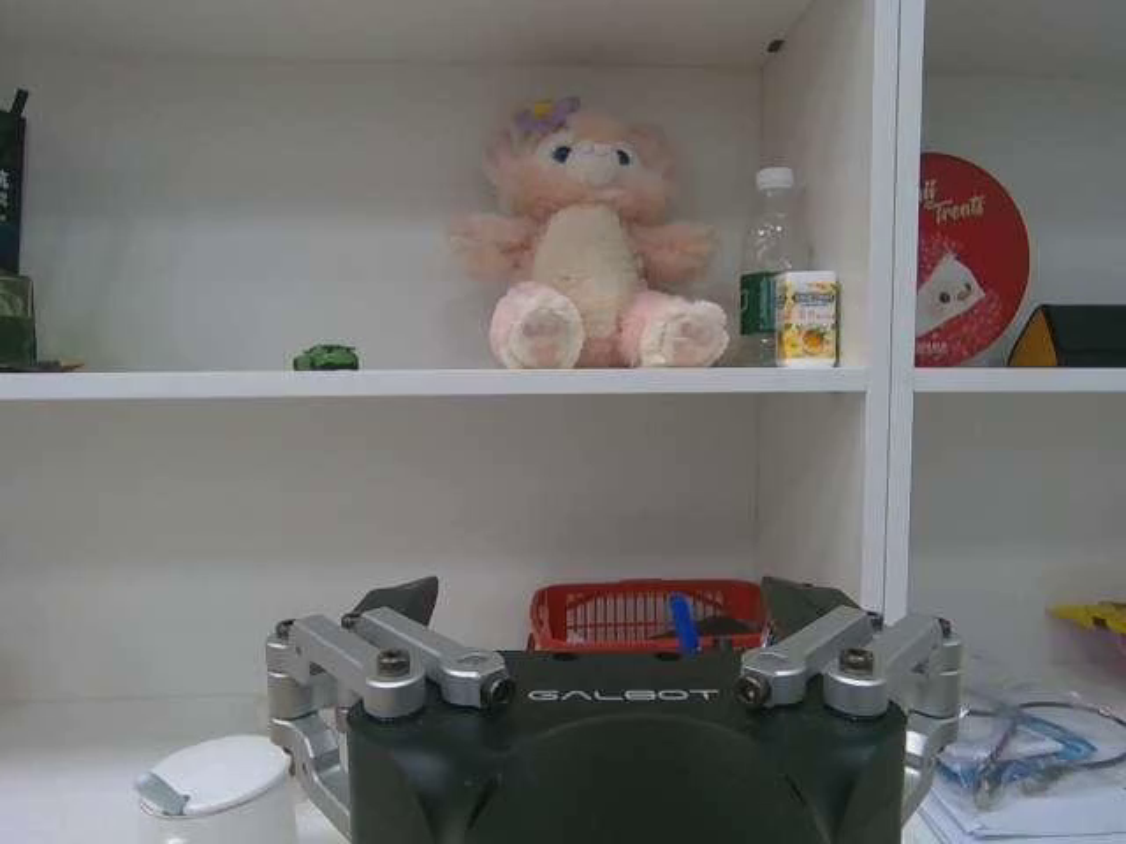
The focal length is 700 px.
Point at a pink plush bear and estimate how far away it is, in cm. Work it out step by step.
Pixel: (581, 245)
Opposite edges: (453, 233), (713, 233)
Span in pixels = 713 − 453 = 260 px
Actual span ≈ 24.1 cm
Distance from the camera = focal length × actual span / span in pixels = 700 × 24.1 / 260 = 64.9 cm
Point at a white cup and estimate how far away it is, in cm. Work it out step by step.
Pixel: (217, 792)
Opposite edges: (138, 790), (287, 790)
Span in pixels = 287 − 138 = 149 px
Actual span ≈ 8.4 cm
Distance from the camera = focal length × actual span / span in pixels = 700 × 8.4 / 149 = 39.5 cm
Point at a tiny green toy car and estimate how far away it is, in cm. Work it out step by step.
Pixel: (345, 356)
Opposite edges: (296, 357), (358, 357)
Span in pixels = 358 − 296 = 62 px
Actual span ≈ 5.4 cm
Distance from the camera = focal length × actual span / span in pixels = 700 × 5.4 / 62 = 61.0 cm
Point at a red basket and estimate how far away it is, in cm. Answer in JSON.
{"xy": [576, 616], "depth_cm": 75.6}
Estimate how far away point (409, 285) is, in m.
0.736
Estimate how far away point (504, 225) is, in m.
0.634
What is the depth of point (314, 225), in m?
0.724
